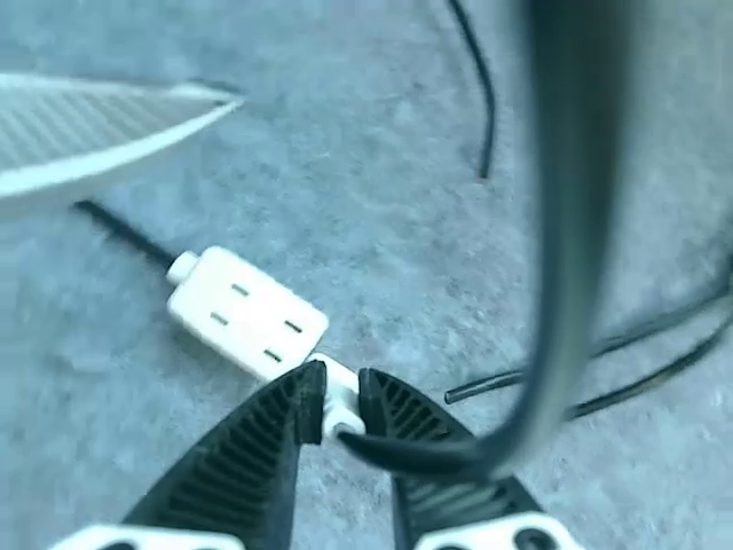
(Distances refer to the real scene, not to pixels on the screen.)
[INFO] the point at x=170, y=382 distance from the point at x=259, y=253: 2.3 inches
[INFO] the point at x=259, y=253 depth: 7.8 inches
[INFO] depth of the point at x=434, y=319: 8.2 inches
[INFO] depth to the point at x=170, y=382: 7.6 inches
[INFO] the point at x=127, y=125 depth estimate: 4.0 inches
